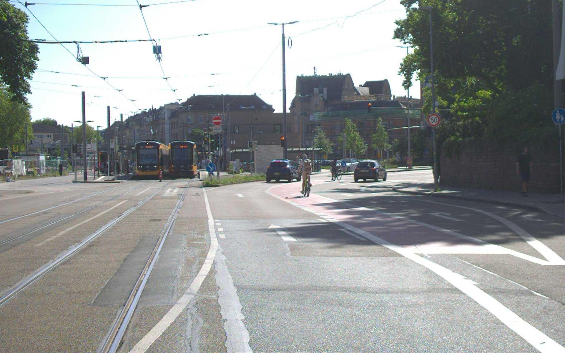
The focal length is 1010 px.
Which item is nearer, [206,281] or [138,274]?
[206,281]

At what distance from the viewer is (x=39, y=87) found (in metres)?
48.7

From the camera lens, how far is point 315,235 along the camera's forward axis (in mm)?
19940

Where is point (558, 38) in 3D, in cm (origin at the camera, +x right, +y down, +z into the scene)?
(1324, -636, 4794)

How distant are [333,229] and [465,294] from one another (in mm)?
9967

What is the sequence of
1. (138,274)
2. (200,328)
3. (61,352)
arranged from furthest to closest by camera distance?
(138,274), (200,328), (61,352)

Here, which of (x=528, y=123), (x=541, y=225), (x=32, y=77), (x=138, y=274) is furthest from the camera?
(x=32, y=77)

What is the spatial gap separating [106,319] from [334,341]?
7.83 ft

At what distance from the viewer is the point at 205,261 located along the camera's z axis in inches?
594

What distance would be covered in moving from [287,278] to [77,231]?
1007 centimetres

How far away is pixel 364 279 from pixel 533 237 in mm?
7818

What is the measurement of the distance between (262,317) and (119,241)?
10.0 meters

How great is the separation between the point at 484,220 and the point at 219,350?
681 inches

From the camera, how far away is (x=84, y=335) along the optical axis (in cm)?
874

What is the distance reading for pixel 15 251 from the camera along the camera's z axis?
17.4 m

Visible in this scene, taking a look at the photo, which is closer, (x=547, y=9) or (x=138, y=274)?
(x=138, y=274)

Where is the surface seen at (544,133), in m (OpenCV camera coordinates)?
(10.22, -1.52, 38.99)

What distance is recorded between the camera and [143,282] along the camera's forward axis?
12.5 meters

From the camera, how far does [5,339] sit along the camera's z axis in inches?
342

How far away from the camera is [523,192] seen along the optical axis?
39.4 m

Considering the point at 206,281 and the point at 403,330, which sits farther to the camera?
the point at 206,281

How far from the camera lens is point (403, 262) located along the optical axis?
1502 centimetres

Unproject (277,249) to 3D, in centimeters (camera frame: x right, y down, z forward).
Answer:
(-6, 130, 1721)
